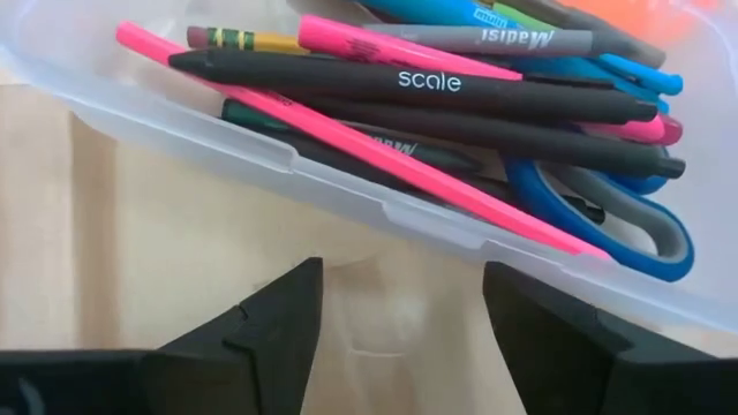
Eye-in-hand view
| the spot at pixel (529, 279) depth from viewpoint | 9.1 cm. |
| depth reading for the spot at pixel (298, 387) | 8.3 cm. |
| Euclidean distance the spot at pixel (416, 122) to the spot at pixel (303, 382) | 8.2 cm. |
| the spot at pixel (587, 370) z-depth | 6.4 cm. |
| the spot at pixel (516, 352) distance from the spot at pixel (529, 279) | 1.7 cm. |
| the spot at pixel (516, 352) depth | 8.8 cm. |
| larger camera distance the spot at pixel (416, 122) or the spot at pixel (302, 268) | The spot at pixel (416, 122). |
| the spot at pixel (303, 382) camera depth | 8.7 cm. |
